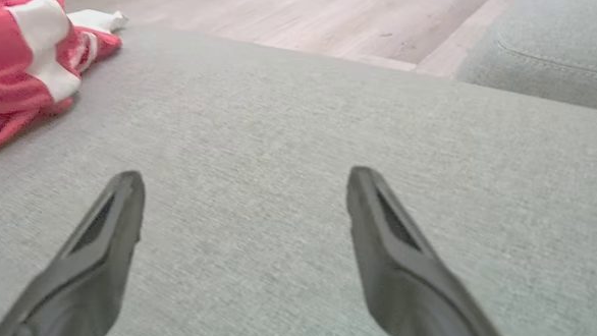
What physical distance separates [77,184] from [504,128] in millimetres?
239

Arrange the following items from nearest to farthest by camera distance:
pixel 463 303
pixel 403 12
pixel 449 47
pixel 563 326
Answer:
pixel 463 303, pixel 563 326, pixel 449 47, pixel 403 12

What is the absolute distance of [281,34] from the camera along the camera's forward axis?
4.842 ft

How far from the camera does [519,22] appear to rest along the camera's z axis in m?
0.535

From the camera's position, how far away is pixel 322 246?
21.5cm

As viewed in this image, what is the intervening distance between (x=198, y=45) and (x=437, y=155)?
0.862 ft

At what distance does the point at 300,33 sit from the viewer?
4.816 feet

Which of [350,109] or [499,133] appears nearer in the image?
[499,133]

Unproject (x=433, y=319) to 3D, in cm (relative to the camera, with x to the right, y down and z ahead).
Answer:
(1.9, 2.1, 7.4)

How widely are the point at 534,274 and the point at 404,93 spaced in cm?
17.5

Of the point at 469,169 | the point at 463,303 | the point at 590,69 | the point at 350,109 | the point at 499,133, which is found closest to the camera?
the point at 463,303

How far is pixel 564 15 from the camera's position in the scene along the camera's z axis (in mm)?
518

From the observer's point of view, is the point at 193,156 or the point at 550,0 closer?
the point at 193,156

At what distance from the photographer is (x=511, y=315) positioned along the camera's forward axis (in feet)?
0.607

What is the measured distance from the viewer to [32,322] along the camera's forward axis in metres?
0.067

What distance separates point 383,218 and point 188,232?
149 mm

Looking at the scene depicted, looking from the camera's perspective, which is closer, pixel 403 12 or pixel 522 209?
pixel 522 209

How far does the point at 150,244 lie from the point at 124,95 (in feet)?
0.549

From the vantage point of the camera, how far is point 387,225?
9.2 centimetres

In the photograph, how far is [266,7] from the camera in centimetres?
166.4

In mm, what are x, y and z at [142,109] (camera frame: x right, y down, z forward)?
(-105, -39, 326)

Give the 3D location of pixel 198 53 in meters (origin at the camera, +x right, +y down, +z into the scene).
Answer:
(-0.088, -0.101, 0.430)

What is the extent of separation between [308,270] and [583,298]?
0.098m
